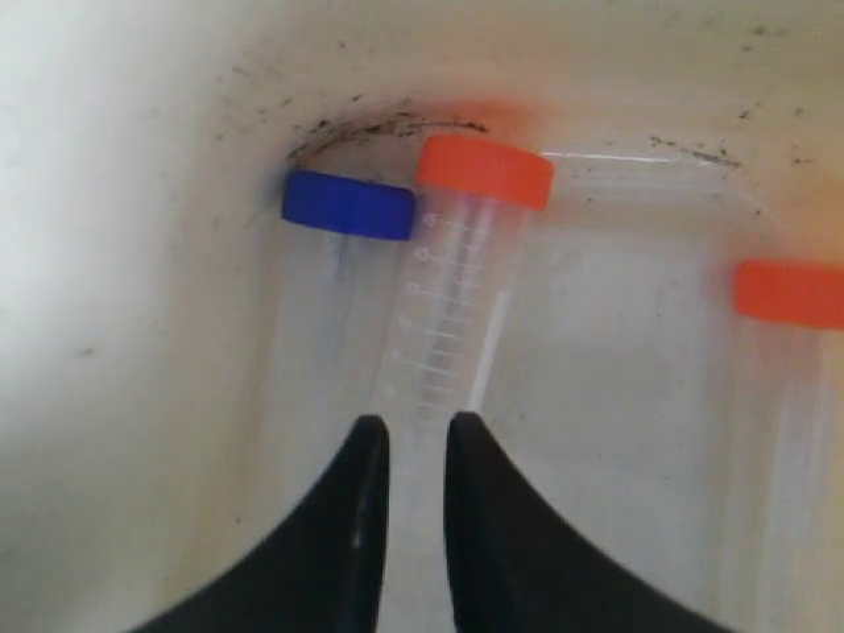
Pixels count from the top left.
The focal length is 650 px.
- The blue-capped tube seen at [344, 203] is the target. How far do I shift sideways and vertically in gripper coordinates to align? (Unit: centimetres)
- You'd move 1.8 cm left and 3.4 cm up.
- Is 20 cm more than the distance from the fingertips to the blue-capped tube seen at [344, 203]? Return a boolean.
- True
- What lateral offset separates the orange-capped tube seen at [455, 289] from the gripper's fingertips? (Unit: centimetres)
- Something like 1.1 cm right.
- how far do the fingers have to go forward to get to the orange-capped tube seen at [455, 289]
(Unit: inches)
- Still 2.6 in.
